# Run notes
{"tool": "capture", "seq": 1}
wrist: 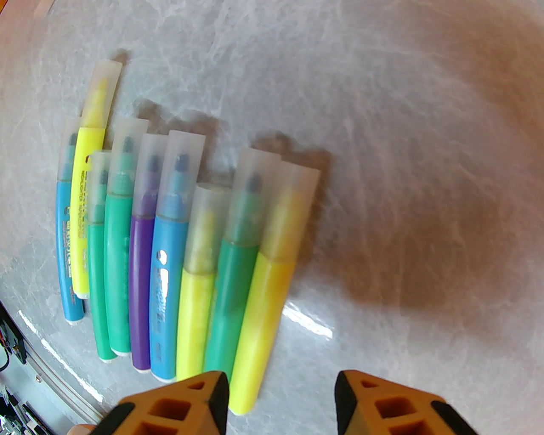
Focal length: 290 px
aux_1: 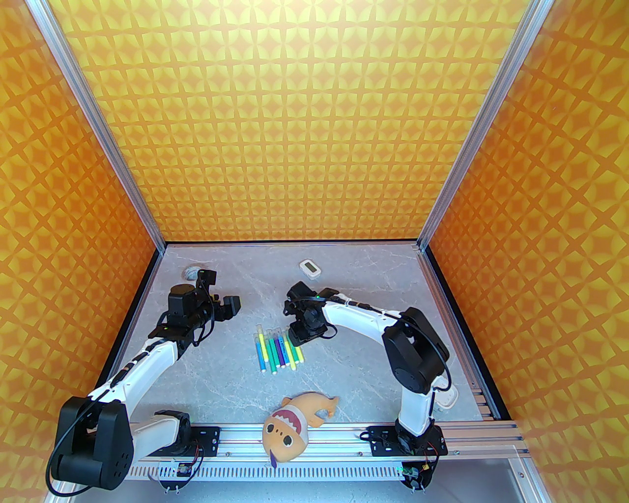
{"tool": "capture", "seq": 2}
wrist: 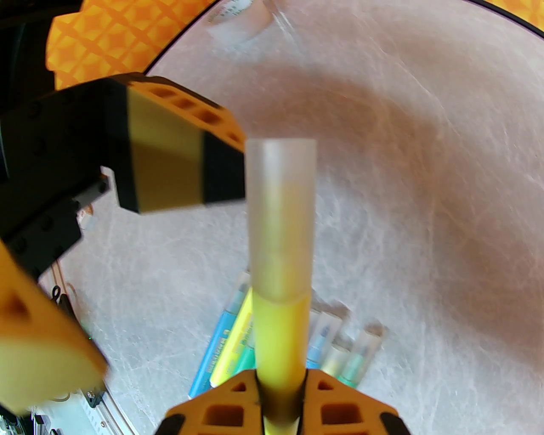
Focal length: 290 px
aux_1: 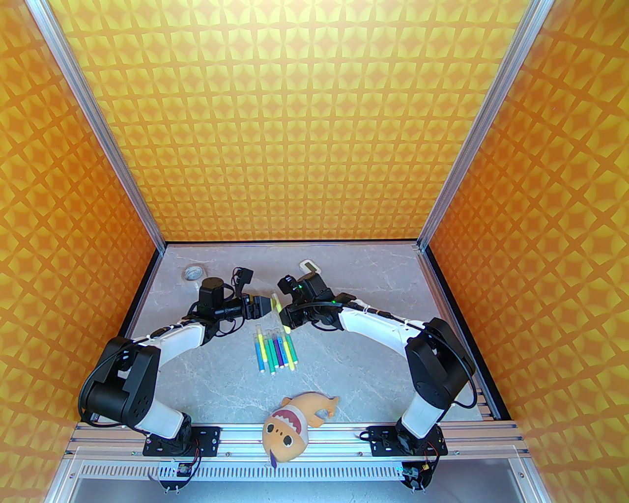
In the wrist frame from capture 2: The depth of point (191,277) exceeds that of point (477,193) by 92 millimetres.
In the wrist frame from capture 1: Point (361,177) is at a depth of 104 millimetres.
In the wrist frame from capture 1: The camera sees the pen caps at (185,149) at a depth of 105 millimetres.
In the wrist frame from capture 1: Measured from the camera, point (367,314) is 117 millimetres away.
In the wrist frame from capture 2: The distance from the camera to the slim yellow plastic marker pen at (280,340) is 67 millimetres.
